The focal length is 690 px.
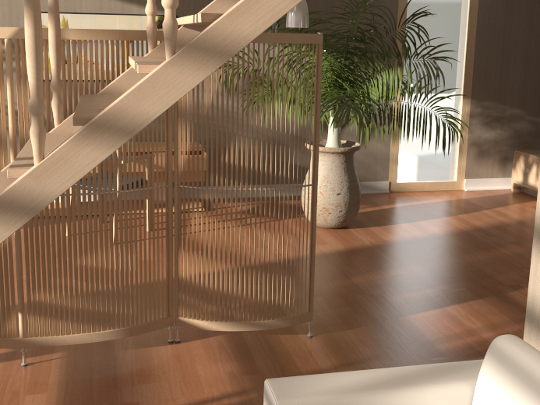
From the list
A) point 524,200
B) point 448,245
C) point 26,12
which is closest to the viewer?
point 26,12

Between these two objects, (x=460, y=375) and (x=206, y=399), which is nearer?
(x=460, y=375)

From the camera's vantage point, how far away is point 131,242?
347cm

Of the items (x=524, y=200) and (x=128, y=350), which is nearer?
(x=128, y=350)

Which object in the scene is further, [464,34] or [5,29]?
[464,34]

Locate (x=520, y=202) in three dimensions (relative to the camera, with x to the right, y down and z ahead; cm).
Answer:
(257, 0, 711)

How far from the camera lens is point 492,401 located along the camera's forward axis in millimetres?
2068

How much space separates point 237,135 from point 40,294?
4.06 ft

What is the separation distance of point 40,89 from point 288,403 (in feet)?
4.00

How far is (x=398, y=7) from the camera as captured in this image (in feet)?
23.0

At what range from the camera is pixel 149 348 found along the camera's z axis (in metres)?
3.67

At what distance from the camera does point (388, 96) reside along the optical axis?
5.88 meters

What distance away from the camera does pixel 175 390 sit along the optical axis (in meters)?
3.25

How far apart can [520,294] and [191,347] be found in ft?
7.38

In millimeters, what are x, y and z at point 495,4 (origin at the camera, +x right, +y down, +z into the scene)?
(2387, -2095, 7240)

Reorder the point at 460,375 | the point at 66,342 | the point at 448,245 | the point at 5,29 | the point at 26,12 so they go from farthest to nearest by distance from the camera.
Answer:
the point at 448,245 → the point at 66,342 → the point at 5,29 → the point at 460,375 → the point at 26,12

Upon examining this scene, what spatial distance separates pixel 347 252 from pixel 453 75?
2.97 meters

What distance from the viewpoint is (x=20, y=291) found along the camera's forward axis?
3344mm

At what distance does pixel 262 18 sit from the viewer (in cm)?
222

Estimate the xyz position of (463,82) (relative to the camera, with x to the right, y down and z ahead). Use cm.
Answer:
(207, -129, 738)

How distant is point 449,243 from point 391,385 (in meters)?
3.67

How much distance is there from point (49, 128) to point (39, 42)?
45.6 inches

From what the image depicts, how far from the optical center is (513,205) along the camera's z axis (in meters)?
7.01
